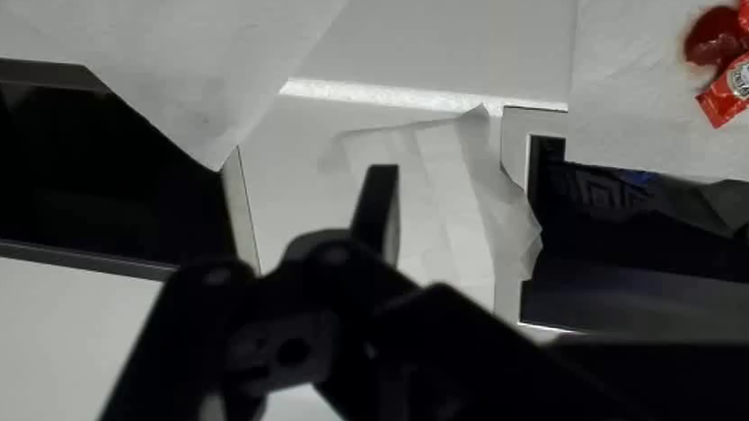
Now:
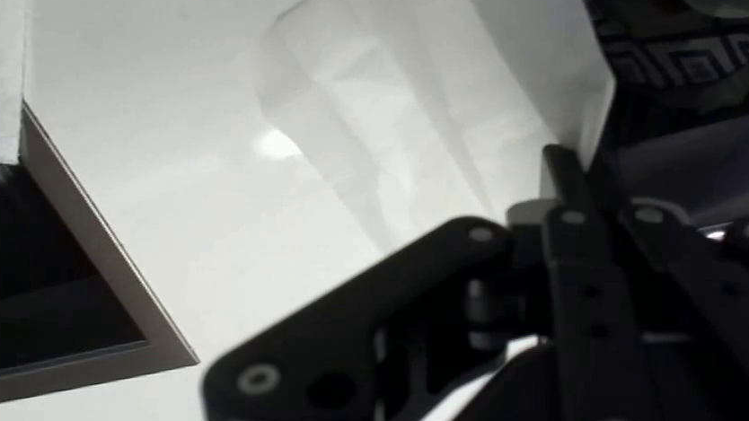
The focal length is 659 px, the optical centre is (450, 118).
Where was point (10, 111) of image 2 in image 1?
[228, 148]
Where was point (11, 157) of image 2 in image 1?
[217, 168]
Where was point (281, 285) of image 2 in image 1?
hidden
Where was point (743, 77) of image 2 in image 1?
[625, 211]
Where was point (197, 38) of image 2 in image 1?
[350, 157]
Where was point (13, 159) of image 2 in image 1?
[217, 169]
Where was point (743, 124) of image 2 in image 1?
[601, 269]
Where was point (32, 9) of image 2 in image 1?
[269, 111]
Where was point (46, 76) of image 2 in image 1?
[258, 140]
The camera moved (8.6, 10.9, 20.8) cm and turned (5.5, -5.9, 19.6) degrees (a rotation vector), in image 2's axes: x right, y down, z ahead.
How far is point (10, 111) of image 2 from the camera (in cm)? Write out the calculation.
Match in image 1: (228, 148)
Lens distortion: small
Corrected for the turn = (228, 148) rotated by (-5.5, 5.9, -19.6) degrees = (331, 270)
Shift in x = 331 - 10 = 321 px
Pixels from centre = 331 - 450 = -119 px
Depth = (focal length * move right - pixels from centre * move ahead) / shift = (659 * 8.6 - (-119) * 20.8) / 321 = (5667.4 - (-2475.2)) / 321 = 8142.6 / 321 = 25.4 cm
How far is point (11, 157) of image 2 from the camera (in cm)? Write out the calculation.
Match in image 1: (217, 168)
Lens distortion: small
Corrected for the turn = (217, 168) rotated by (-5.5, 5.9, -19.6) degrees = (327, 292)
Shift in x = 327 - 11 = 316 px
Pixels from centre = 327 - 450 = -123 px
Depth = (focal length * move right - pixels from centre * move ahead) / shift = (659 * 8.6 - (-123) * 20.8) / 316 = (5667.4 - (-2558.4)) / 316 = 8225.8 / 316 = 26.0 cm
